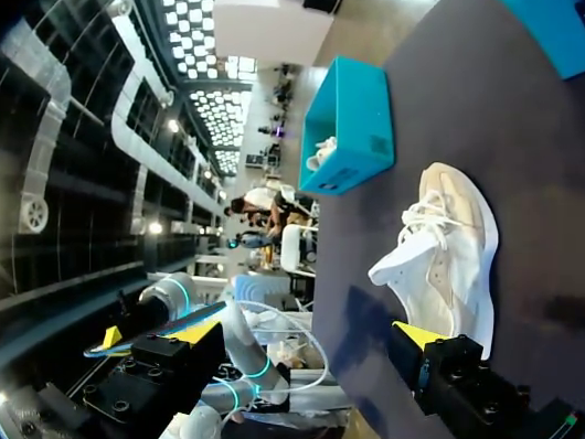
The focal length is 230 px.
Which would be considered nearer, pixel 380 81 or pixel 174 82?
pixel 380 81

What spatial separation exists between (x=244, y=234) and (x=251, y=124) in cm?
499.0

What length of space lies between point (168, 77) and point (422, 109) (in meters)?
7.99

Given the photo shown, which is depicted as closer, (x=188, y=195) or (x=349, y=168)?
(x=349, y=168)

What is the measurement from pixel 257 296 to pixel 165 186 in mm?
5563

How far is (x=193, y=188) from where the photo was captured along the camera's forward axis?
780.5 centimetres

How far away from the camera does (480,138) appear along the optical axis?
0.781ft

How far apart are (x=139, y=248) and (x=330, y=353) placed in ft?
23.03

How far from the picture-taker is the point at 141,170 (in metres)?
5.61

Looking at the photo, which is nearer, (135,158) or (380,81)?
(380,81)

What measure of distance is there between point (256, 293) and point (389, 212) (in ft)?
9.99

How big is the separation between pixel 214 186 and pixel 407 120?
8265 mm

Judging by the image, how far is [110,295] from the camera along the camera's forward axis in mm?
4533

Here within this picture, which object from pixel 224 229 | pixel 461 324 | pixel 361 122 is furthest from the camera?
pixel 224 229

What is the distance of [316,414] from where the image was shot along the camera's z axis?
1851 millimetres

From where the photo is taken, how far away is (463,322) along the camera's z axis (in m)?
0.18

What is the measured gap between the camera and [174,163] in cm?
718.5

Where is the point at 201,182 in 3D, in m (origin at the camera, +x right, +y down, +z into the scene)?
(-3.291, -1.378, 7.898)

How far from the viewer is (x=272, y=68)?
6311 millimetres

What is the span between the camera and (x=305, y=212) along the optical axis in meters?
2.62

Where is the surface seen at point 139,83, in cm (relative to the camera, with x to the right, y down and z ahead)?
(-420.8, -382.6, 451.8)

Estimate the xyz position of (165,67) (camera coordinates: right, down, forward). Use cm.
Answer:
(-394.6, -473.3, 520.5)

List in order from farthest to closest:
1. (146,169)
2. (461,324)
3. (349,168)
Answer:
(146,169)
(349,168)
(461,324)
